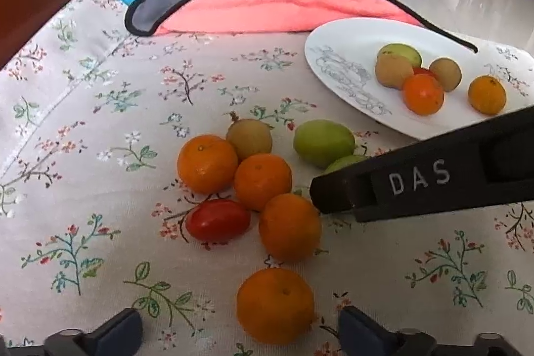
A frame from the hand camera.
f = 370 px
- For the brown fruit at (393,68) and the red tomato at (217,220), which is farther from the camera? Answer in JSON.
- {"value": "brown fruit"}
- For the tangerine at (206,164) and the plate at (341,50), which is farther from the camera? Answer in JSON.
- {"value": "plate"}
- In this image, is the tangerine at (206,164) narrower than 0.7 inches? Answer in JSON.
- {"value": false}
